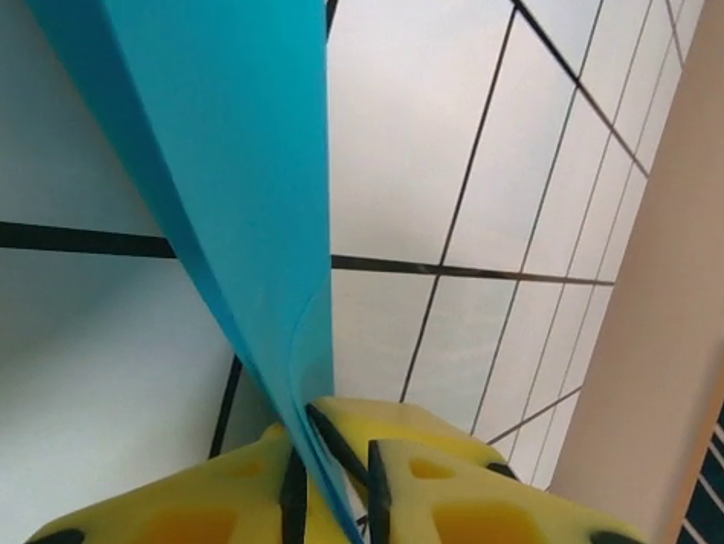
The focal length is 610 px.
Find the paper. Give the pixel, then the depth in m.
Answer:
(210, 104), 0.104 m

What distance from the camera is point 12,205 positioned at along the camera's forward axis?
0.088 meters

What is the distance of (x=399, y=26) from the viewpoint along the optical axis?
0.159m

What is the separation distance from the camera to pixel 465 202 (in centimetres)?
22.7

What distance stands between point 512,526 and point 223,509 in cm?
3.4

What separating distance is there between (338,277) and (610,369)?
0.534 meters

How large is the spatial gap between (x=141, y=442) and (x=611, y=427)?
59.8cm

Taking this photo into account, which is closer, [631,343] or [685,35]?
[685,35]

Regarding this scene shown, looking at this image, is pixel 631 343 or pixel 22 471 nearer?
pixel 22 471

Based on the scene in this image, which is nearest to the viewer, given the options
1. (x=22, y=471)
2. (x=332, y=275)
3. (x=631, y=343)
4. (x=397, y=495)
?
(x=397, y=495)

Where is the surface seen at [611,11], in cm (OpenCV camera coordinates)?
(13.0, -13.6, 31.5)

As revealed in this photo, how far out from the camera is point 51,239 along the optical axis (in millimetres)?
95

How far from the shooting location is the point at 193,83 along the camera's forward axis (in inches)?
3.93

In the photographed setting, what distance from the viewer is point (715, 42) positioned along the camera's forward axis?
1.916 ft

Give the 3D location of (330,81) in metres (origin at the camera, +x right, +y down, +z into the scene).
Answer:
(-0.008, -0.045, 0.142)

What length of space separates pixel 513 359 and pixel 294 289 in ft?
0.775

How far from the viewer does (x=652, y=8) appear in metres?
0.386

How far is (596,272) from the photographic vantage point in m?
0.478
